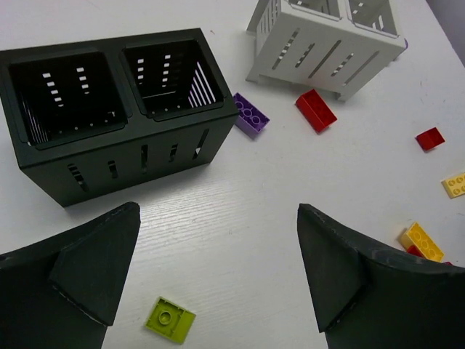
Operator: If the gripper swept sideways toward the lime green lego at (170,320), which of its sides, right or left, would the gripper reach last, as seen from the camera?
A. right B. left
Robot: B
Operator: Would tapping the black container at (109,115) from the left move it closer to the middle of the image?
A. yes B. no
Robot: A
